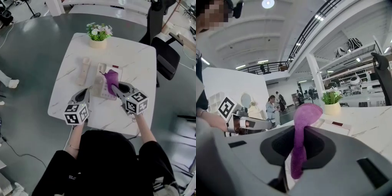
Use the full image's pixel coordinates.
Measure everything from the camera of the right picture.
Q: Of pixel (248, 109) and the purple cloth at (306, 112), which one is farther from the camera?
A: Farther: pixel (248, 109)
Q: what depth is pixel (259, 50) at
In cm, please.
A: 428.7 centimetres from the camera.
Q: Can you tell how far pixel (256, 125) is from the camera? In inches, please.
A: Pixel (256, 125) sits about 6.2 inches away.
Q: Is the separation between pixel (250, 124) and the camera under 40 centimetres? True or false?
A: True.
